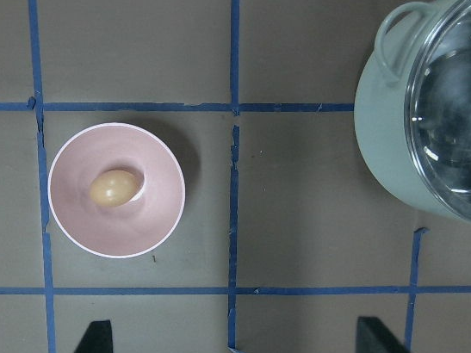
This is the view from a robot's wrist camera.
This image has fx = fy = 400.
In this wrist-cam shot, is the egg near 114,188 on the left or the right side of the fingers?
Going by the photo, left.
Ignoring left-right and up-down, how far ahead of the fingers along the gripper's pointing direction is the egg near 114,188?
About 30.8 centimeters, forward only.
